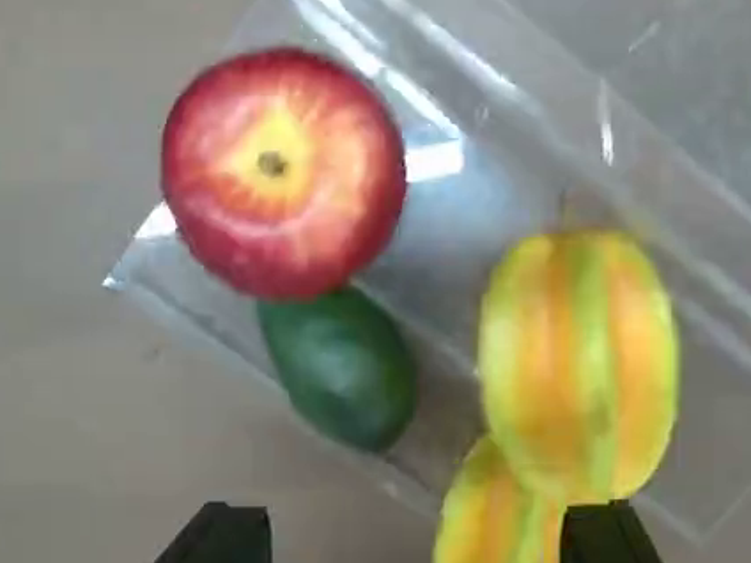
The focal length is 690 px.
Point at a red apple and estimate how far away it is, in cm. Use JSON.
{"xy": [284, 147], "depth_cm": 20.0}
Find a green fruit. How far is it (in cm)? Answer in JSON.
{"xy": [339, 351], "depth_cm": 28.7}
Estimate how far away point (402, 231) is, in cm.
36.2
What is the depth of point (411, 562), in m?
0.388
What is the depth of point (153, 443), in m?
0.368
